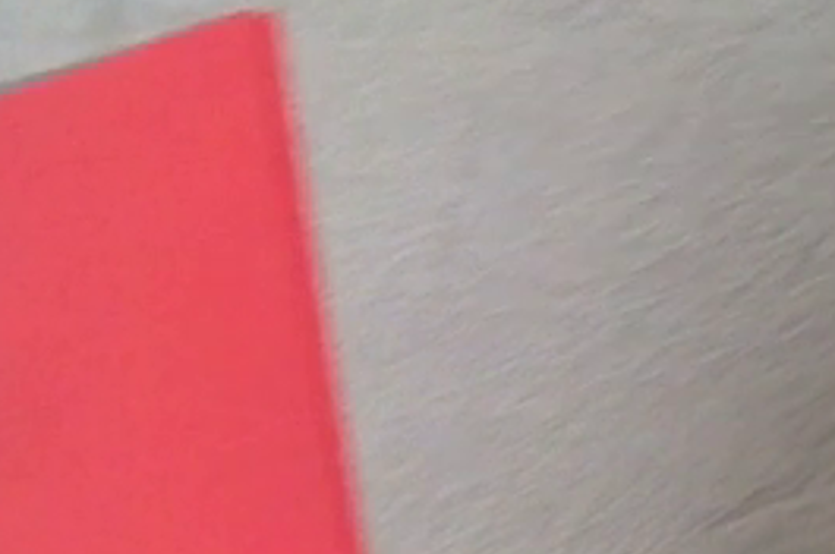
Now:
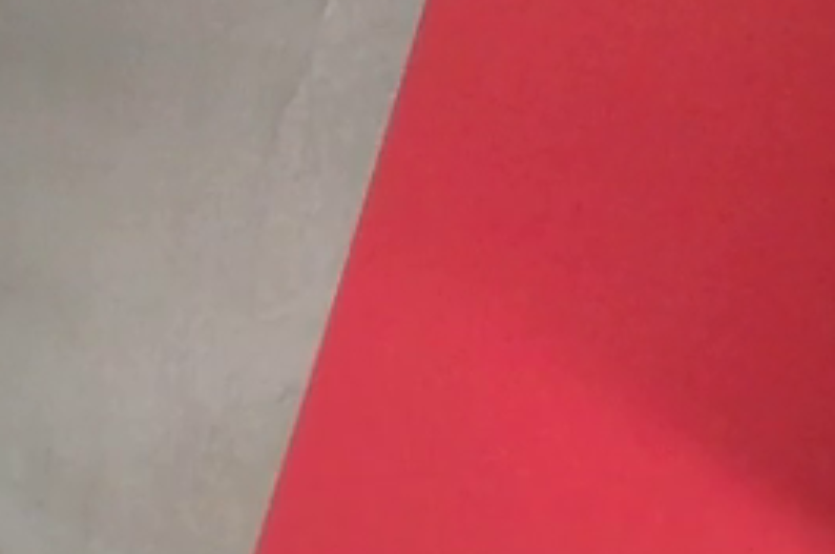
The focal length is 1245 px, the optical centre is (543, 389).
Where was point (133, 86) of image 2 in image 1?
out of view
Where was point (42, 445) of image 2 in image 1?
out of view
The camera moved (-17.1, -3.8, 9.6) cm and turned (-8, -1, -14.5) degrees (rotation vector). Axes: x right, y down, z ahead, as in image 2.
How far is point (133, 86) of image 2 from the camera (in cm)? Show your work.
Same point in image 1: out of view, so can't triangulate
Depth by eye ~ 19.2 cm
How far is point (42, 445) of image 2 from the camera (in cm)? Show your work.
Same point in image 1: out of view, so can't triangulate
Depth by eye ~ 22.3 cm
